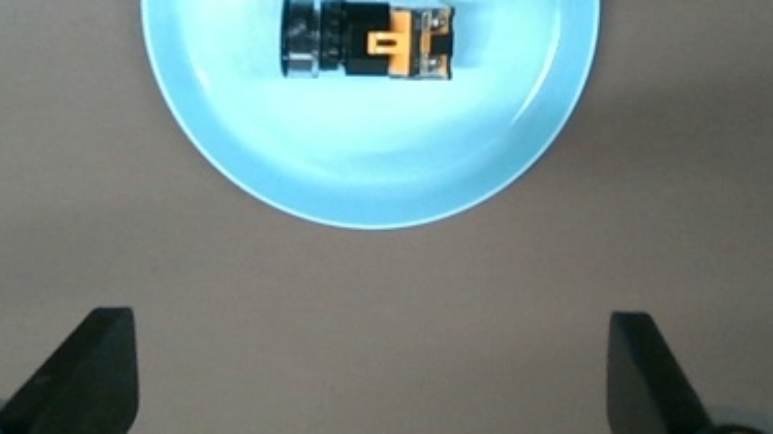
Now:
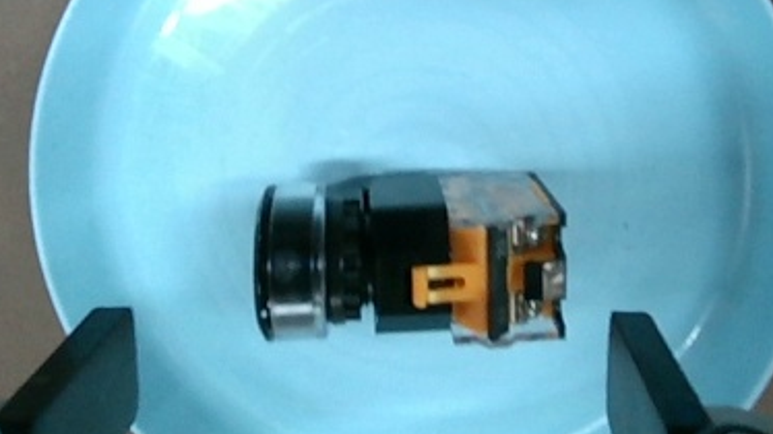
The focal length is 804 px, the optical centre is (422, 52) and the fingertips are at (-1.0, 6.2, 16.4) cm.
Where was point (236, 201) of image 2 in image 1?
[264, 10]
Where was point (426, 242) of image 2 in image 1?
[377, 18]
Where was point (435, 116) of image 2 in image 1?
out of view
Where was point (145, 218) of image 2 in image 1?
[209, 18]
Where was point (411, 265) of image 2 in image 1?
[368, 31]
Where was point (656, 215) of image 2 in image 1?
[511, 29]
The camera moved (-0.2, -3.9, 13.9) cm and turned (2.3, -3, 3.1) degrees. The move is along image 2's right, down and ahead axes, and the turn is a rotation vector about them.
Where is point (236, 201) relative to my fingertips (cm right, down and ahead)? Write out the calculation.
Same point in image 1: (264, 10)
Lens distortion: small
Without the rotation = (264, 10) rotated by (-2.3, 3, -3.1) degrees = (306, 50)
Parallax in y = 50 − 201 = -151 px
Pixels from centre = 50 − 52 = -2 px
Depth = (focal length × move down − pixels from centre × move ahead) ÷ parallax = (804 × (-3.9) − (-2) × 13.9) ÷ (-151) = (-3135.6 − (-27.8)) ÷ (-151) = -3107.8 ÷ (-151) = 20.6 cm
Right of the camera = (x − centre x) × depth ÷ focal length = (236 − 422) × 20.6 ÷ 804 = -4.8 cm
Down from the camera = (y − centre y) × depth ÷ focal length = (201 − 52) × 20.6 ÷ 804 = 3.8 cm
From the fingertips = (right, down, depth) − fingertips = (-4.8, 3.8, 20.6) − (-1.0, 6.2, 16.4) = (-3.8, -2.4, 4.2) cm
Would the fingertips close on that exact spot? no
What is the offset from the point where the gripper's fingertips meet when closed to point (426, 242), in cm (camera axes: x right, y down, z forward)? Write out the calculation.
Same point in image 1: (377, 18)
Lens distortion: small
Without the rotation = (377, 18) rotated by (-2.3, 3, -3.1) degrees = (418, 52)
Parallax in y = 52 − 242 = -190 px
Pixels from centre = 52 − 52 = 0 px
Depth = (focal length × move down − pixels from centre × move ahead) ÷ parallax = (804 × (-3.9) − 0 × 13.9) ÷ (-190) = (-3135.6 − 0) ÷ (-190) = -3135.6 ÷ (-190) = 16.5 cm
Right of the camera = (x − centre x) × depth ÷ focal length = (426 − 422) × 16.5 ÷ 804 = 0.1 cm
Down from the camera = (y − centre y) × depth ÷ focal length = (242 − 52) × 16.5 ÷ 804 = 3.9 cm
From the fingertips = (right, down, depth) − fingertips = (0.1, 3.9, 16.5) − (-1.0, 6.2, 16.4) = (1.1, -2.3, 0.1) cm
Would the fingertips close on that exact spot? no
